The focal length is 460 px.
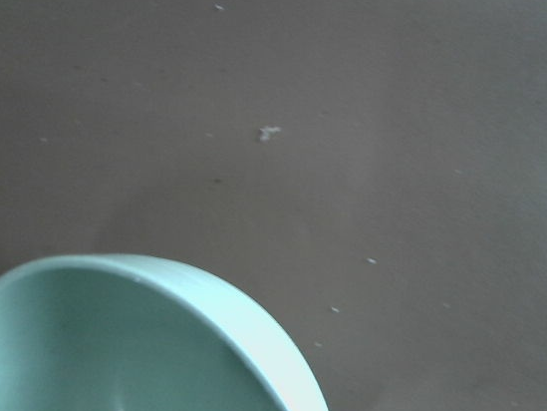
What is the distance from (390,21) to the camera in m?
0.180

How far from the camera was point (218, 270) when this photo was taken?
195 millimetres

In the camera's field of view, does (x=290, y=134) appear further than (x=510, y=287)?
Yes

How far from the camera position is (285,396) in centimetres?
13.1

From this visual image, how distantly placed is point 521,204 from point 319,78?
0.090m

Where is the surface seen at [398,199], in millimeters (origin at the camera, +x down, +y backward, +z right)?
(-3, -176, 48)

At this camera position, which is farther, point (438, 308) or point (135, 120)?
point (135, 120)

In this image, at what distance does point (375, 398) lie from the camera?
17.5 cm

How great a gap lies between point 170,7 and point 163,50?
0.020 metres

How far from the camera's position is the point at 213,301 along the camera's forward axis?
144 millimetres

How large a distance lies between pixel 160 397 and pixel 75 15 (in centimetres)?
17.6

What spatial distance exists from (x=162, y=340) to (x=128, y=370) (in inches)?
0.80

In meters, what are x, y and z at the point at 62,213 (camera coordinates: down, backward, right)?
(0.004, -0.217, -0.098)

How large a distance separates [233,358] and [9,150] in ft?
0.507

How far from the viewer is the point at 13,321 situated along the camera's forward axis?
16.2 centimetres

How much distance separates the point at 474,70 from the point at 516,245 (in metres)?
0.067

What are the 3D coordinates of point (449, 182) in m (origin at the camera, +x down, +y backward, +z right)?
(-0.009, -0.171, 0.066)

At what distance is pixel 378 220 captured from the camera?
0.583ft

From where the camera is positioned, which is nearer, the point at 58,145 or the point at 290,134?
the point at 290,134

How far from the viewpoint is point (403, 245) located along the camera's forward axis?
17.5cm

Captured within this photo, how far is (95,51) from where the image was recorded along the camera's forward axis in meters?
0.216
